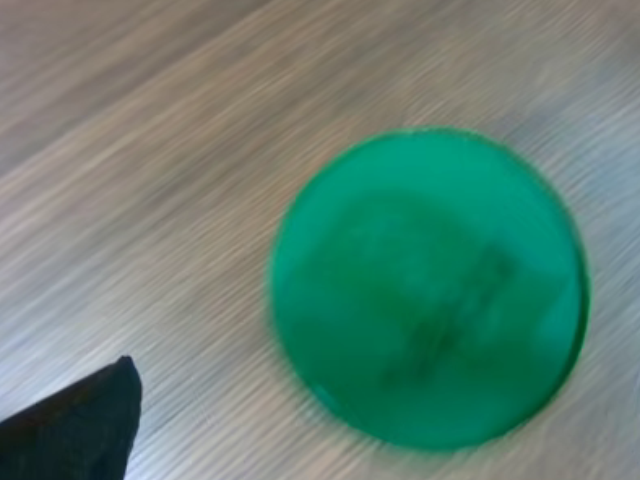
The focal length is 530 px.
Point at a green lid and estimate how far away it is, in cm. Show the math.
Pixel: (429, 289)
Edge pixels: (318, 175), (545, 402)
Size in the image = √((545 - 318)² + (402 - 175)²) = 321 px
True size ≈ 11.5 cm
Distance = focal length · true size / size in the image = 530 · 11.5 / 321 = 19.0 cm
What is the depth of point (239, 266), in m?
0.18
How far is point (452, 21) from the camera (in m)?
0.21
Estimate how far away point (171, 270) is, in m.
0.18
